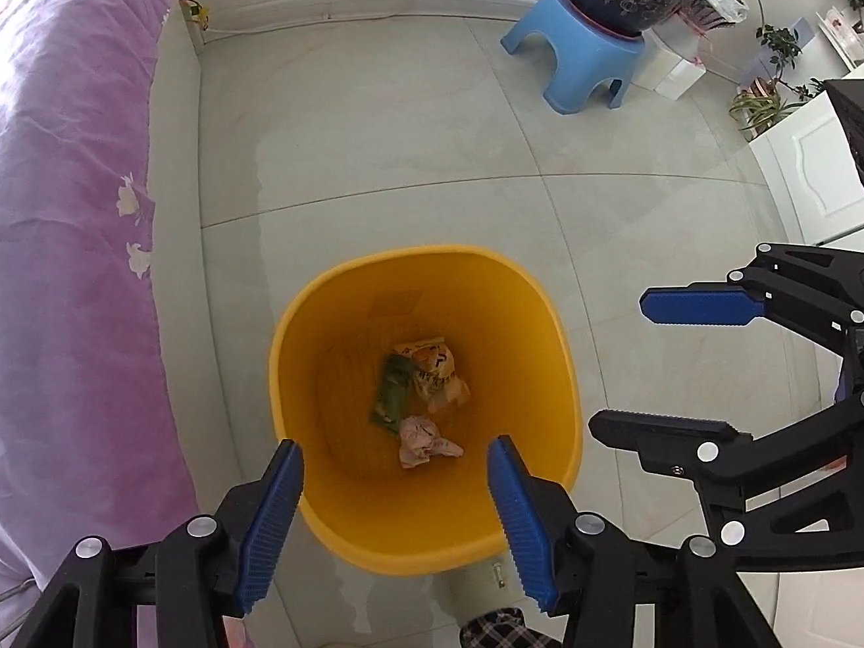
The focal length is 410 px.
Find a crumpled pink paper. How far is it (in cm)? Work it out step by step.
Location: (424, 443)
Edges: (422, 417), (432, 457)
Size in the image = √((432 − 422)² + (457 − 417)²) = 41 px
Real size ≈ 4.7 cm
Depth = focal length × real size / size in the image = 410 × 4.7 / 41 = 47.0 cm
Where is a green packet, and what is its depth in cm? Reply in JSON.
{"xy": [391, 388], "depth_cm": 46.9}
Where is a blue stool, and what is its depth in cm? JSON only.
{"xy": [580, 60], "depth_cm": 62.3}
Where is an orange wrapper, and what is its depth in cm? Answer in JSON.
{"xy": [437, 372], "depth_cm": 45.1}
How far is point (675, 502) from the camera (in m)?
0.671
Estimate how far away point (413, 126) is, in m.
0.704
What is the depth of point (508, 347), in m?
0.356
